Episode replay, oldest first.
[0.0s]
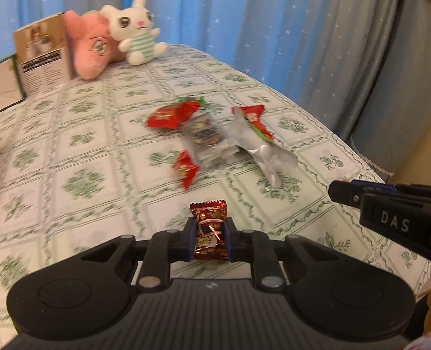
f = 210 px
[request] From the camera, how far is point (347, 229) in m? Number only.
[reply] 0.189
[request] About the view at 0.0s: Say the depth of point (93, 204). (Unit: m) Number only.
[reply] 0.182
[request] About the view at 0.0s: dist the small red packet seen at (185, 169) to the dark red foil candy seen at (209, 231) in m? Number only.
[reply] 0.077
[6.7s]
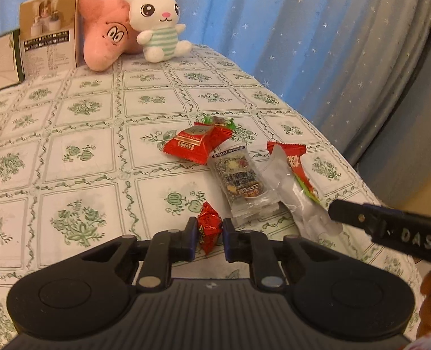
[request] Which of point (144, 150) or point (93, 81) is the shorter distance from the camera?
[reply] point (144, 150)
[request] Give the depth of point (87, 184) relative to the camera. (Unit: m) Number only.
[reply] 0.171
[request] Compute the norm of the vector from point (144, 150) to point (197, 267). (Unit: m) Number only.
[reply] 0.134
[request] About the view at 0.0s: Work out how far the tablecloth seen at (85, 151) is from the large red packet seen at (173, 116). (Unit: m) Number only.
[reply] 0.124
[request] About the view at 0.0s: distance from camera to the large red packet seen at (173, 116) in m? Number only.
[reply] 0.249
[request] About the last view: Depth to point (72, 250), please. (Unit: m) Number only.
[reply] 0.129
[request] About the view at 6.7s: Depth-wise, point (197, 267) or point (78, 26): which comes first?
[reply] point (197, 267)
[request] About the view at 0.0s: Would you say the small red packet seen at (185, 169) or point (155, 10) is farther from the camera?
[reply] point (155, 10)
